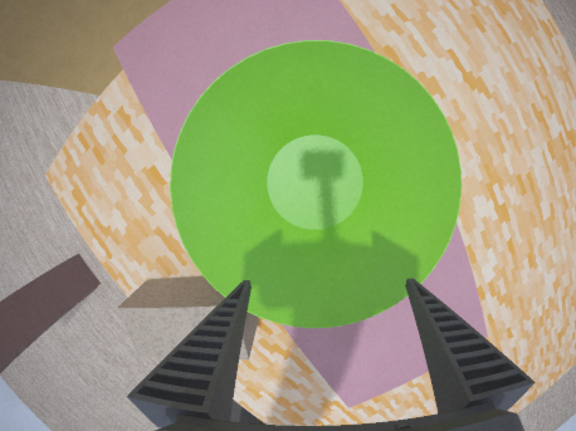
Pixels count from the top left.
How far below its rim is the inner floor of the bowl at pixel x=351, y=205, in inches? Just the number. 3.1
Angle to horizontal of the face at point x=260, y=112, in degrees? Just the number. 47
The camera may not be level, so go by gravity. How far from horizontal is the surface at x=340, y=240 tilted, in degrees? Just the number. 46
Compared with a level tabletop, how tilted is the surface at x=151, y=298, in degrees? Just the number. 90
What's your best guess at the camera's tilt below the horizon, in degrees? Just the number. 77
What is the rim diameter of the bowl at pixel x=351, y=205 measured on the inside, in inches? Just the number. 9.5
